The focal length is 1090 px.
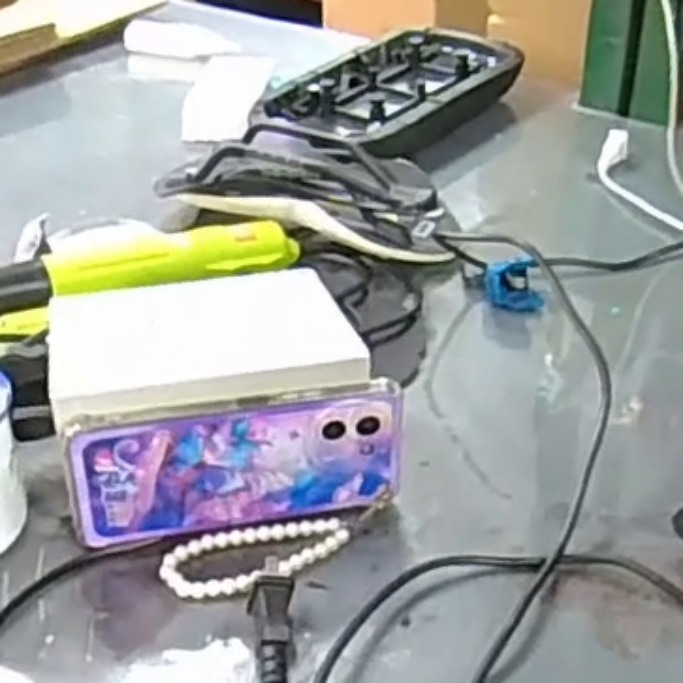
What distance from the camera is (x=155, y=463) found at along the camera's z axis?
0.542 m

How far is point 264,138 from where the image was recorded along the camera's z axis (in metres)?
0.844

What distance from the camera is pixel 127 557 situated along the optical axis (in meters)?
0.566

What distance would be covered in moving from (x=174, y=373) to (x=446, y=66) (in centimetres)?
60.4

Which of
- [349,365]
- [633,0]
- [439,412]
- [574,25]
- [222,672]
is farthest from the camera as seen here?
[574,25]

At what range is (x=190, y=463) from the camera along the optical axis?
1.796ft

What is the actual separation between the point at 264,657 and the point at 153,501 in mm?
104

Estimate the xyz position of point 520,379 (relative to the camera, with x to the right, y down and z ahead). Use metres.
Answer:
(0.127, 0.027, 0.776)

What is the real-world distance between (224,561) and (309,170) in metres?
0.338

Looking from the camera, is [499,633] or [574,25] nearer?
[499,633]

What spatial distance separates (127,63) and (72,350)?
71.3 cm

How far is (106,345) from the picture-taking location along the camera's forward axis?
1.848ft

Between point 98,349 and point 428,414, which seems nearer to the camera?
point 98,349

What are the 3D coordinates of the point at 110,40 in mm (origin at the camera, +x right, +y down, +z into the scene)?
(-252, -327, 1183)

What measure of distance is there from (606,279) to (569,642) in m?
0.438

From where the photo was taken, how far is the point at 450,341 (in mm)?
783

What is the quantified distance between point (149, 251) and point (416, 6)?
4.925 feet

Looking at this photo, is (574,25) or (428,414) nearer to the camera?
(428,414)

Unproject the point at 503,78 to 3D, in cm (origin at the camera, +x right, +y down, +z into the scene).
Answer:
(15.4, -25.0, 103.2)

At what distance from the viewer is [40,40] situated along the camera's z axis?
3.687 feet

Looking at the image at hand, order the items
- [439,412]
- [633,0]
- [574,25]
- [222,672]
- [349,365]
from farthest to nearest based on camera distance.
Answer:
[574,25]
[633,0]
[439,412]
[349,365]
[222,672]

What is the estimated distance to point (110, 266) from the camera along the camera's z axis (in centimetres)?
70.8

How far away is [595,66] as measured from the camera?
101.1 centimetres
